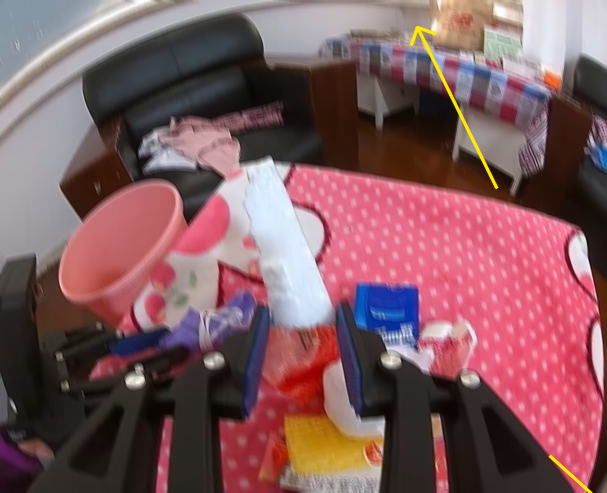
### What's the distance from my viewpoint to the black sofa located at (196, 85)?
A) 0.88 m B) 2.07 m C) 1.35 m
A)

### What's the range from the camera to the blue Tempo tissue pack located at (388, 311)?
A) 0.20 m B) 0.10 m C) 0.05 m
A)

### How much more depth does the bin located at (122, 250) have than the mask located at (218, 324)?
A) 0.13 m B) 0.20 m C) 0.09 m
B)

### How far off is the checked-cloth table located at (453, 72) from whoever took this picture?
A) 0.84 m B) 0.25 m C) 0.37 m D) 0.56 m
A)

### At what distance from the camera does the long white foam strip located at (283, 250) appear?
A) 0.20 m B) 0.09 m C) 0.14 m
C)

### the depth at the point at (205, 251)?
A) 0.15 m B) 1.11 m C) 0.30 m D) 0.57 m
C)

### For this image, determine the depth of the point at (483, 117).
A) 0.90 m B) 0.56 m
A)

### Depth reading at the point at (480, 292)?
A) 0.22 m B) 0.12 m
A)

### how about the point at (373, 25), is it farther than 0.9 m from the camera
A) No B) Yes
B)

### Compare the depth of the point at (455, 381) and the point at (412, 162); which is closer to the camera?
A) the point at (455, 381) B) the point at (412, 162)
A)

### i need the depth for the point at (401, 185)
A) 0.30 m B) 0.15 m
A)

